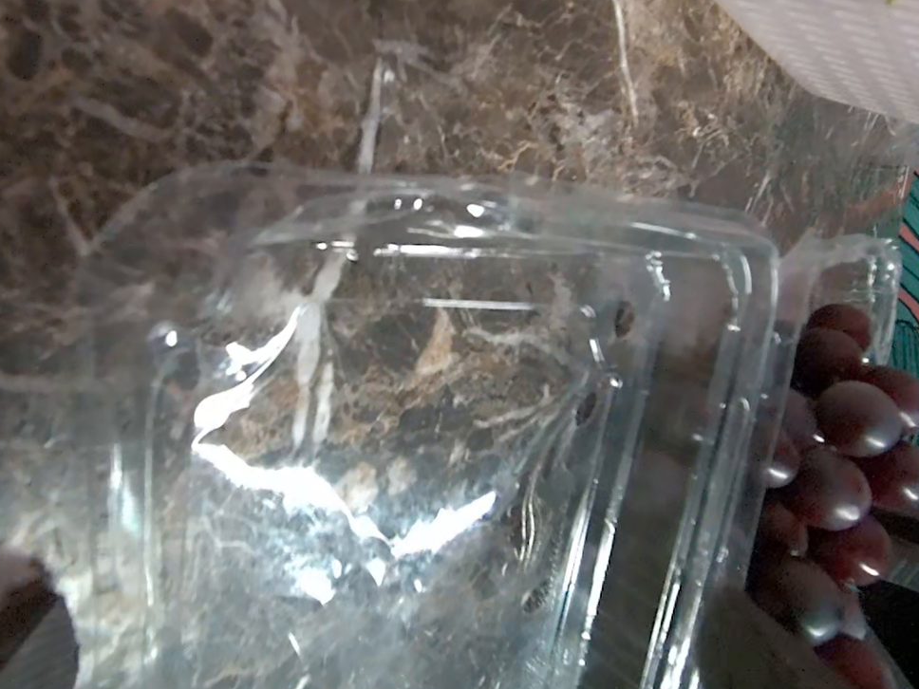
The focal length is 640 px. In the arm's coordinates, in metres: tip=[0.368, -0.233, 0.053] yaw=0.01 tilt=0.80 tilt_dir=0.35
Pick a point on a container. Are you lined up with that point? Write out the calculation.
Container: at (436, 396)
Spot straight below the gripper: (254, 524)
Gap right in the picture ≈ 0.049 m
Gap up in the picture ≈ 0.010 m
Picture right, in the arm's axes = (cos(yaw), sin(yaw)) = (cos(0.01), sin(0.01)) = (1.000, 0.010)
Picture up, in the arm's axes = (-sin(yaw), cos(yaw)) = (-0.010, 1.000)
Move = gap right × picture right + gap up × picture up = 0.049 × (1.000, 0.010) + 0.010 × (-0.010, 1.000) = (0.049, 0.010) m
Goal = tip + move = (0.368, -0.233) + (0.049, 0.010) = (0.417, -0.223) m
Distance to move = √(0.049² + 0.010²) = 0.050 m
Lined up (within 0.02 m)? 0.050 ≥ 0.02, so no
